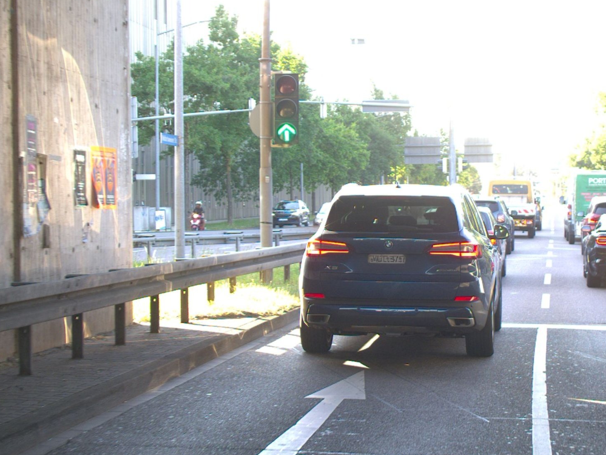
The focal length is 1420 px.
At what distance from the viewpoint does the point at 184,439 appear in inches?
370

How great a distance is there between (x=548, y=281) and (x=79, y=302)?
57.9ft

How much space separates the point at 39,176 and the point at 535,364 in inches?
202

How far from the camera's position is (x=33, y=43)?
12.8 metres

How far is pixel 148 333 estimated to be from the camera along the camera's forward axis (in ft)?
50.3

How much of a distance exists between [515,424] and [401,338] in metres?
3.73

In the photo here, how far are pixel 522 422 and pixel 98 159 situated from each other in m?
6.18

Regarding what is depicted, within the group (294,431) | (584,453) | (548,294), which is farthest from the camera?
(548,294)

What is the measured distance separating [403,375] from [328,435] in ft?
11.0

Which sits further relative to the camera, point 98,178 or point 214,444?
point 98,178

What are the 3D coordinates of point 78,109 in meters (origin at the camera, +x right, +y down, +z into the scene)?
(-2.24, -1.17, 14.13)

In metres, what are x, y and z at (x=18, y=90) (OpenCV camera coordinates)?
(-2.52, -1.20, 12.57)

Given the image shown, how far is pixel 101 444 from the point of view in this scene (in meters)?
9.08

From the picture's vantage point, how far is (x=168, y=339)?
14.7 m

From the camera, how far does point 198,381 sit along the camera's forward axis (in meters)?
12.4

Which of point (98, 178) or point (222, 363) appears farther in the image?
point (98, 178)

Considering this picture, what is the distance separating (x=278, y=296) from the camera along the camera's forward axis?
19346mm

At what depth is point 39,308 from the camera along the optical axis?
1062 centimetres

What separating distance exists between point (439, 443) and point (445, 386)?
3712 mm

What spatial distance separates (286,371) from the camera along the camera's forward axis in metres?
13.3

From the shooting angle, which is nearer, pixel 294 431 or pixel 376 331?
pixel 294 431

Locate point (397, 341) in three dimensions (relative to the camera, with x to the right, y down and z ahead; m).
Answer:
(0.92, 1.11, 13.86)

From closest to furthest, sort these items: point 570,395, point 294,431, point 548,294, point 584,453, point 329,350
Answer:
1. point 584,453
2. point 294,431
3. point 570,395
4. point 329,350
5. point 548,294
